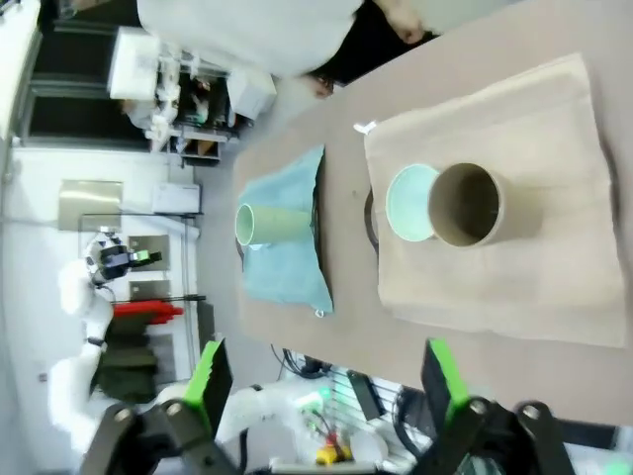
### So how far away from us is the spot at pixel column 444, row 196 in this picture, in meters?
Close to 0.364 m.

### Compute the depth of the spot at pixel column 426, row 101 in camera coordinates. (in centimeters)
Around 54.1 cm.

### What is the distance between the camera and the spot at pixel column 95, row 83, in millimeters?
Roughly 3584 mm.

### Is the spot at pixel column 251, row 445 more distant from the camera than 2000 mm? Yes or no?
yes

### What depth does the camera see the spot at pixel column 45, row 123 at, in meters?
About 3.187 m from the camera.

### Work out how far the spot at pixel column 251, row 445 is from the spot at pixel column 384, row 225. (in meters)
Approximately 3.427 m.

